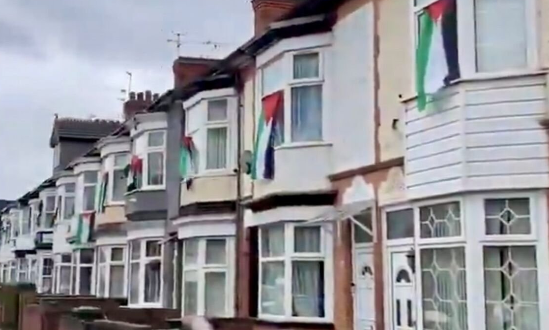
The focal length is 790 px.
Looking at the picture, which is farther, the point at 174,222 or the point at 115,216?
the point at 115,216

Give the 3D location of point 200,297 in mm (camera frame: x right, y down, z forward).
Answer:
(-1754, 3140, 18780)

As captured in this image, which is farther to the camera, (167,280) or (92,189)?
(92,189)

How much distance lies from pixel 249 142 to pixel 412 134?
6.98 m

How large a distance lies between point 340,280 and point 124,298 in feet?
42.0

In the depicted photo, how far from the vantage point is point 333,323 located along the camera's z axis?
13968mm

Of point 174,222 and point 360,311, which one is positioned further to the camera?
point 174,222

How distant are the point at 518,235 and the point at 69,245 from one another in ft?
88.4

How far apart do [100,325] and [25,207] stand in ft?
113

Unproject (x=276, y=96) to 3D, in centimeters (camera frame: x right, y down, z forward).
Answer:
(4, -131, 1510)

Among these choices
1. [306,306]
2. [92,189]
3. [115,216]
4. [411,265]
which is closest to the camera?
[411,265]

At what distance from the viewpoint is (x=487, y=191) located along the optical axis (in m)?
10.1

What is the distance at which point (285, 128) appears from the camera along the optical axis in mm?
14855

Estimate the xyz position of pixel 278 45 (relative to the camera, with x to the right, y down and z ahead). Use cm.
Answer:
(8, -230, 1522)

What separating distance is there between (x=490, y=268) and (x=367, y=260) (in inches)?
136

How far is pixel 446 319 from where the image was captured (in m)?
10.7

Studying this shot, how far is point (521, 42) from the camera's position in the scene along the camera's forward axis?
33.2 feet

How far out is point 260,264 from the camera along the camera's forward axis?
52.6 feet

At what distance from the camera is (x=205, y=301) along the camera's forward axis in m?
18.7

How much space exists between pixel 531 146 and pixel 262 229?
718 cm

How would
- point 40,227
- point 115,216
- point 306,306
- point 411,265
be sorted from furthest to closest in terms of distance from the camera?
1. point 40,227
2. point 115,216
3. point 306,306
4. point 411,265

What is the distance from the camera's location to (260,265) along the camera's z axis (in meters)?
16.0

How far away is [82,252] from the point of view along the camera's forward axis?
3135 centimetres
